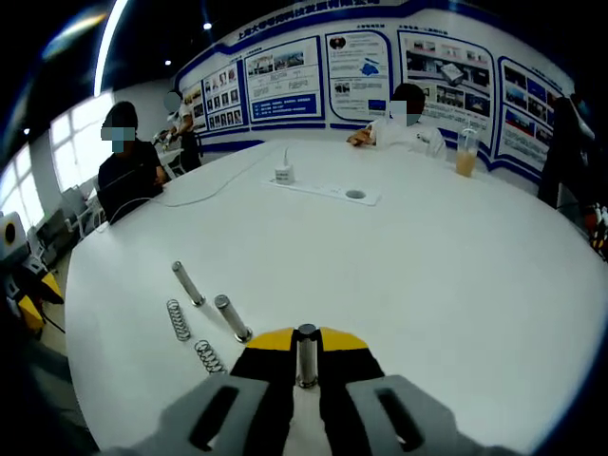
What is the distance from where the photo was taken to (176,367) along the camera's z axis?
0.128 meters

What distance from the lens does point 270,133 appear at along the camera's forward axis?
2.480 m

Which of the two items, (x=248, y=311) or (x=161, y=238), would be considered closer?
(x=248, y=311)

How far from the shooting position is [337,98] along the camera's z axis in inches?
69.34

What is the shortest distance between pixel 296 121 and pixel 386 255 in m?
2.410

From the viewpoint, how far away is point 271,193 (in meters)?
0.424

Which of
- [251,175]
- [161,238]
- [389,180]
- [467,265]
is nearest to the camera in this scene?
[467,265]

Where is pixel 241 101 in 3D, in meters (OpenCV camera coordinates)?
(-0.973, -1.975, 2.365)

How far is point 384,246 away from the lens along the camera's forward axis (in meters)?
0.260

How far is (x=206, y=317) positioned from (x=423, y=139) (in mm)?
1267

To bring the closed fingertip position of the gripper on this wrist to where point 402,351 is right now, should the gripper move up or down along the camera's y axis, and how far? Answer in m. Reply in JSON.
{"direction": "down", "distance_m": 0.042}

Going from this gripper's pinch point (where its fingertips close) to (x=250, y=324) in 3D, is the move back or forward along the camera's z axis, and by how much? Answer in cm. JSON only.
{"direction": "forward", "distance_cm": 5.0}

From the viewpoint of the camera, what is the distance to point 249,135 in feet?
8.808

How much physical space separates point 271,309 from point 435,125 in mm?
2067

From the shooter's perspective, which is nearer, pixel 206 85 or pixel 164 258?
pixel 164 258

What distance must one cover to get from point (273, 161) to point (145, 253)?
1.645ft

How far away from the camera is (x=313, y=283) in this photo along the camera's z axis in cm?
21.6

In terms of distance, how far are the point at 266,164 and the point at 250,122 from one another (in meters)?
2.481

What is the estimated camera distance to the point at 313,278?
0.222 meters

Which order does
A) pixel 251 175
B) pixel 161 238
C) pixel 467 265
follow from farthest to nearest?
pixel 251 175
pixel 161 238
pixel 467 265

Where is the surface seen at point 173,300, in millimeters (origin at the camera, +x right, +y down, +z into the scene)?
(-160, 79, 190)

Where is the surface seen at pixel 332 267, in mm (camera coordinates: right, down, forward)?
(29, 39, 234)

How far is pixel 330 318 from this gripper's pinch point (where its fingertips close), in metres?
0.058

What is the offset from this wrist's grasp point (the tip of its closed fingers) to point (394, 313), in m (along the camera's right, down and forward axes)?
(0.083, 0.016, 0.050)

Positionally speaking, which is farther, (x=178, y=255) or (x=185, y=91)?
(x=185, y=91)

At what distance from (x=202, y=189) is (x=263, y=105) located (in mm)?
2404

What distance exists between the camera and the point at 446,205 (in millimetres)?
352
